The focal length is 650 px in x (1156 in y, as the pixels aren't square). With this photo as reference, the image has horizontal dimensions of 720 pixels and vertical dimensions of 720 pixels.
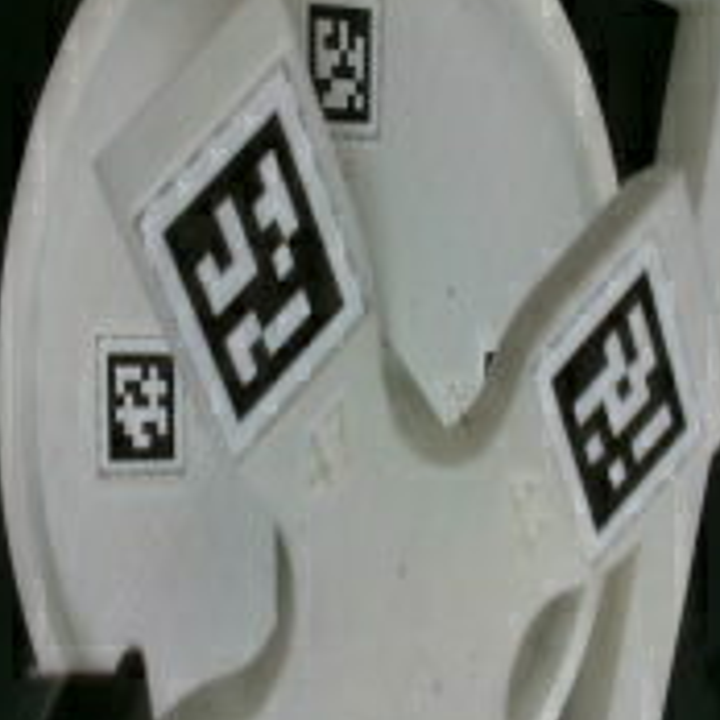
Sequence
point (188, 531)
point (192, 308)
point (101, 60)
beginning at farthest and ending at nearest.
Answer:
1. point (188, 531)
2. point (101, 60)
3. point (192, 308)

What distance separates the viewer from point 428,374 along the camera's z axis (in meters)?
0.228

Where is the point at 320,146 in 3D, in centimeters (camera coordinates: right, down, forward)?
(-0.6, -1.9, 10.1)

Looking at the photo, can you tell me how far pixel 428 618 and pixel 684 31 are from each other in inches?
6.87

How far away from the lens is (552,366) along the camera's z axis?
0.113 m

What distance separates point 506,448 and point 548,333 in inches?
0.53

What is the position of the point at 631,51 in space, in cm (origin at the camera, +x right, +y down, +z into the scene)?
(9.5, -6.1, 22.8)

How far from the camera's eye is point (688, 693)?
0.255 metres

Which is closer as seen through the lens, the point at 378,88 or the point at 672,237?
the point at 672,237

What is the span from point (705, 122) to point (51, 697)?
0.689 feet

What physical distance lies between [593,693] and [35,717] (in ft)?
0.673

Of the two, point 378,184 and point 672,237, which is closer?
point 672,237

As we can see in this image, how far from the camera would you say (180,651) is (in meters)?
0.226

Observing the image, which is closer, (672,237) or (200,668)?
(672,237)

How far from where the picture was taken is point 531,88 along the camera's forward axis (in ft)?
0.725

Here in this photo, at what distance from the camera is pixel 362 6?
8.35 inches

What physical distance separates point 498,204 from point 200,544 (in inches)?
4.77

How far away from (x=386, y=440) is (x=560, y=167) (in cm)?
14.0

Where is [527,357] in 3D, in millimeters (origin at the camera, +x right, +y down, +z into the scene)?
(29, 0, 113)

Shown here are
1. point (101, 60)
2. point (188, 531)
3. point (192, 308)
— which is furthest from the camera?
point (188, 531)

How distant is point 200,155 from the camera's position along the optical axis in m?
0.098

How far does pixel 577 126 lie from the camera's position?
219 millimetres

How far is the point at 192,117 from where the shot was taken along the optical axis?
0.098 m
